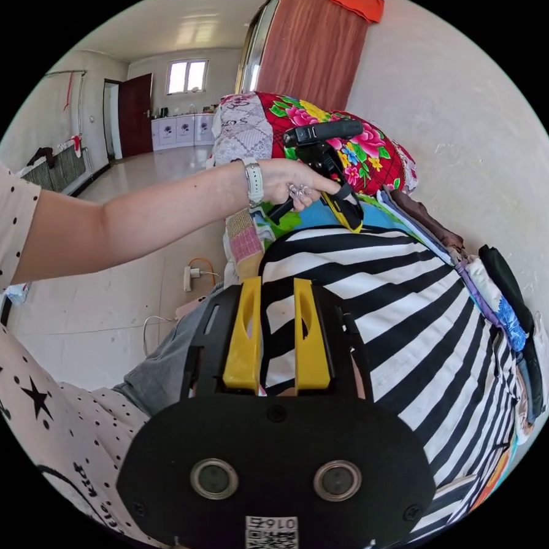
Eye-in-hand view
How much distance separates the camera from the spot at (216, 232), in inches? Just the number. 50.9
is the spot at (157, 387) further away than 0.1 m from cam yes
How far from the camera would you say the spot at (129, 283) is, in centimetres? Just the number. 87.8
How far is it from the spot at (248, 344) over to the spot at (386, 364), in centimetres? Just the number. 21.2
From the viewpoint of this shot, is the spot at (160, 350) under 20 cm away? no
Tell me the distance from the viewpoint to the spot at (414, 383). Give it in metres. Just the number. 0.159
